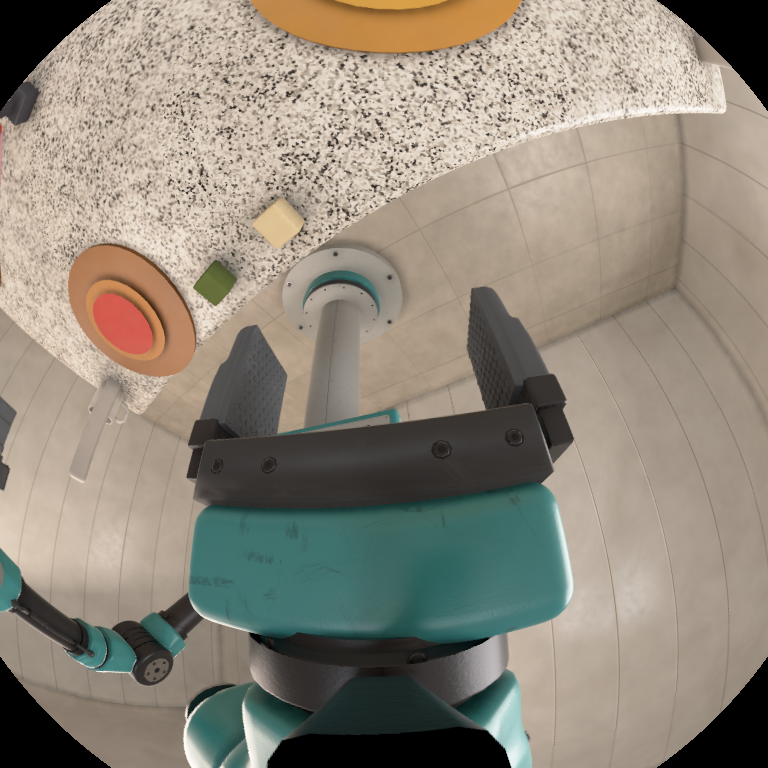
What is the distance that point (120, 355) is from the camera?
0.45 meters

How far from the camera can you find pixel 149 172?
0.21 m

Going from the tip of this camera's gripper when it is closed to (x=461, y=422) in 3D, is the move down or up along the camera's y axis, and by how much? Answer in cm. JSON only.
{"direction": "down", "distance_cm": 3.2}

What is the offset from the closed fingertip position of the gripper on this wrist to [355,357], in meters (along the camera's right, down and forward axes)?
(-0.088, -0.066, 0.817)

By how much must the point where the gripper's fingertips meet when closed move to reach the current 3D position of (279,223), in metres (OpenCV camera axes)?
(-0.113, -0.163, 0.148)

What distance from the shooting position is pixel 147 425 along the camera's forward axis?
1963 millimetres

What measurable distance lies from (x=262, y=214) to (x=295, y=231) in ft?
0.15

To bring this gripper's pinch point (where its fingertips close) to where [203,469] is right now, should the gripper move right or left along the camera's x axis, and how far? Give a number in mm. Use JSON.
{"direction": "left", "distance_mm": 44}

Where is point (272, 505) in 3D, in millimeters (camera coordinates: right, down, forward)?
(-27, 29, 61)

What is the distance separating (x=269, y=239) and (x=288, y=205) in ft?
0.16

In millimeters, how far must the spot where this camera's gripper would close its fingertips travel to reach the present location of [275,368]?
48

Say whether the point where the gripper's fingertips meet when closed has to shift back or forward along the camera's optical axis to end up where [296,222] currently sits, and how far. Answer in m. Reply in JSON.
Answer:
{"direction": "forward", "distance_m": 0.161}

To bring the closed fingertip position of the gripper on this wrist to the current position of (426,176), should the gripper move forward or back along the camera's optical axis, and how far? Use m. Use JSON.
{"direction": "forward", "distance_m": 0.148}

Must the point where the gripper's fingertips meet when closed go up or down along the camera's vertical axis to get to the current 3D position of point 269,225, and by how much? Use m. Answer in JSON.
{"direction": "up", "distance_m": 0.162}

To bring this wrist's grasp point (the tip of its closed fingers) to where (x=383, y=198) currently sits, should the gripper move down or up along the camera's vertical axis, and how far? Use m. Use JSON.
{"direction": "up", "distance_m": 0.207}

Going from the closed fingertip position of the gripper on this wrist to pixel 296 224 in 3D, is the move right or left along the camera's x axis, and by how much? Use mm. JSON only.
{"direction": "left", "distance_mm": 95}

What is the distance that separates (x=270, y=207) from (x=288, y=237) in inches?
1.75

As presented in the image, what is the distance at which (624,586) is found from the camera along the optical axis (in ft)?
2.23

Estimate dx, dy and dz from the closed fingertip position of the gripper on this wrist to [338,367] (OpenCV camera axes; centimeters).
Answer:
(-13.3, -2.8, 74.0)

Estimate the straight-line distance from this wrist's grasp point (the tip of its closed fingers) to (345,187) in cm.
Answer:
26.7
